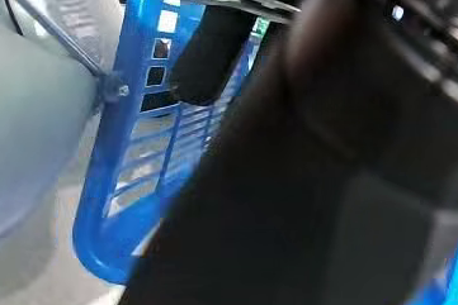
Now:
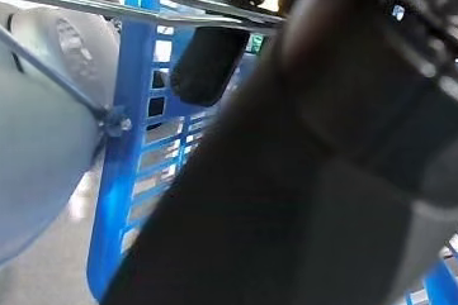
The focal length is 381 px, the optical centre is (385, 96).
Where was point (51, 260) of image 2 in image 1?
[57, 241]
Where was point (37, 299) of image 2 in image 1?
[42, 280]
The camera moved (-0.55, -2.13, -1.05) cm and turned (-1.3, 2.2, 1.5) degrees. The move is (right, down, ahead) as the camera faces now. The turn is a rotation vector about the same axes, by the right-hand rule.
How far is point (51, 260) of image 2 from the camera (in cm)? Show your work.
Match in image 1: (57, 241)
Lens distortion: small
With the camera's turn undone = (57, 241) rotated by (1.3, -2.2, -1.5) degrees = (38, 245)
Disparity in y = 245 - 260 = -15 px
Pixels from centre = 245 - 96 = 149 px
Depth = (focal length × move down - pixels from centre × move ahead) / disparity = (381 × (-2.13) - 149 × (-1.05)) / (-15) = (-811.53 - (-156.45)) / (-15) = -655.08 / (-15) = 43.7 cm
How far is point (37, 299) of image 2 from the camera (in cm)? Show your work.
Match in image 1: (42, 280)
Lens distortion: small
With the camera's turn undone = (42, 280) rotated by (1.3, -2.2, -1.5) degrees = (24, 285)
Disparity in y = 285 - 299 = -14 px
Pixels from centre = 285 - 96 = 189 px
Depth = (focal length × move down - pixels from centre × move ahead) / disparity = (381 × (-2.13) - 189 × (-1.05)) / (-14) = (-811.53 - (-198.45)) / (-14) = -613.08 / (-14) = 43.8 cm
